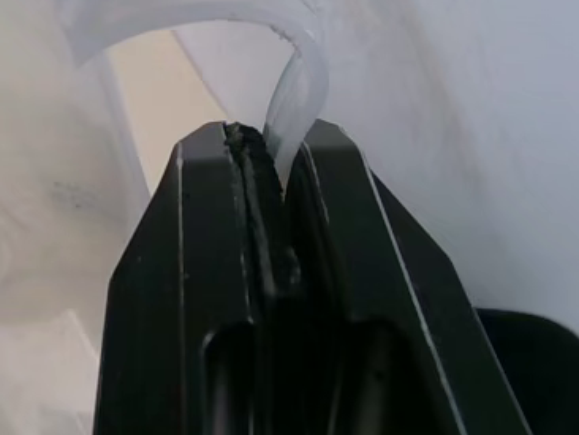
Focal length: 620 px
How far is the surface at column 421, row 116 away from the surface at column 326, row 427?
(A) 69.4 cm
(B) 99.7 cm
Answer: A
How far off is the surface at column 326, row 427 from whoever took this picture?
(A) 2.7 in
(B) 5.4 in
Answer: A
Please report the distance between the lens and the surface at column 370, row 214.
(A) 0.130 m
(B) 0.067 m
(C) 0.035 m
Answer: B
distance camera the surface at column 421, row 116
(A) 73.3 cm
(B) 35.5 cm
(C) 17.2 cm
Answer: A
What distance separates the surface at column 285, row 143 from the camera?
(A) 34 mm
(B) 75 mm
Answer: B
